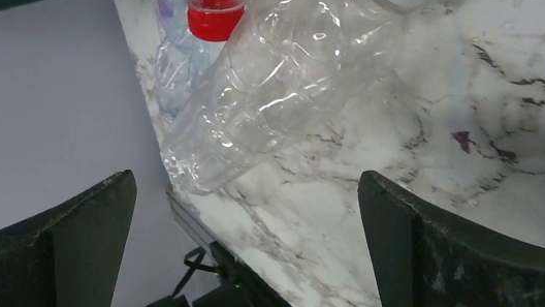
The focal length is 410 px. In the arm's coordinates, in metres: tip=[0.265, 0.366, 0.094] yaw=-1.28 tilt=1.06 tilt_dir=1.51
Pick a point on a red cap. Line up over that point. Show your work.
Red cap: pixel (215, 11)
Spot straight below the gripper: (396, 122)
Error right in the image ≈ -0.093 m
Error up in the image ≈ 0.034 m
Image right, in the arm's axes = (cos(yaw), sin(yaw)) = (cos(-1.28), sin(-1.28)) = (0.287, -0.958)
Image up, in the arm's axes = (-sin(yaw), cos(yaw)) = (0.958, 0.287)
Move = error right × image right + error up × image up = -0.093 × (0.287, -0.958) + 0.034 × (0.958, 0.287) = (0.006, 0.099) m
Target = tip + move = (0.265, 0.366) + (0.006, 0.099) = (0.271, 0.465) m
Distance to move = √(0.006² + 0.099²) = 0.099 m
Lined up before moving (within 0.02 m)? 0.099 ≥ 0.02, so no
